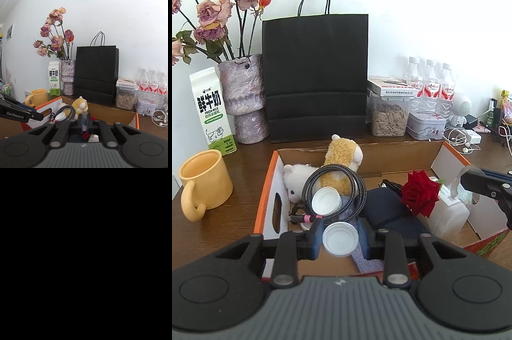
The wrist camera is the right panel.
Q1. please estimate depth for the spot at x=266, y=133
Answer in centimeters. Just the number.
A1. 52.2

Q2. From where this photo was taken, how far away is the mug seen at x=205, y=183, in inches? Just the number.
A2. 10.6

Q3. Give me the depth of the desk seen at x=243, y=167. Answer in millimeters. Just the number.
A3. 409

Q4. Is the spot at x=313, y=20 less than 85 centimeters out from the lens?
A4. yes

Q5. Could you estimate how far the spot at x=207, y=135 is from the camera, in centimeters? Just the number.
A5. 39.6

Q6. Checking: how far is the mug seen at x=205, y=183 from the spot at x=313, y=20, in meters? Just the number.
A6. 0.411

